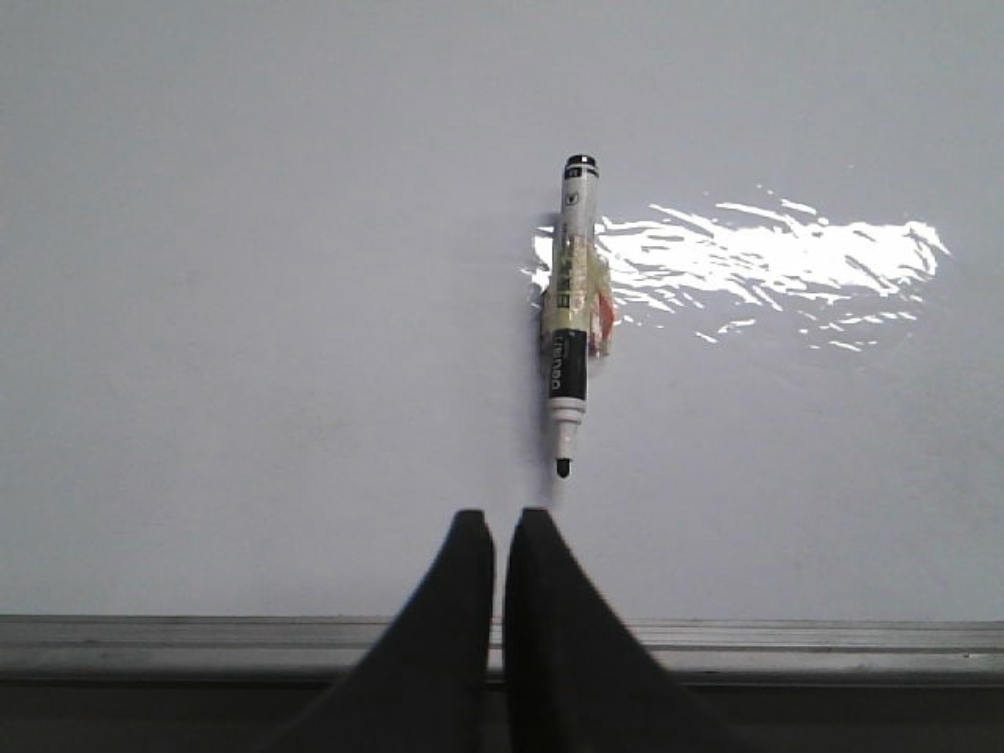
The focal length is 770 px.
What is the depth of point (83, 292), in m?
0.33
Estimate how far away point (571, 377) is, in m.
0.30
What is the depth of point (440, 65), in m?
0.38
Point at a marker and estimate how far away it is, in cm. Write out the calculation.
Pixel: (576, 228)
Edges: (560, 476), (579, 156)
Size in pixels = sqrt((579 - 560)**2 + (476 - 156)**2) = 321 px
True size ~ 13.5 cm
Distance from the camera = focal length * true size / size in pixels = 770 * 13.5 / 321 = 32.4 cm
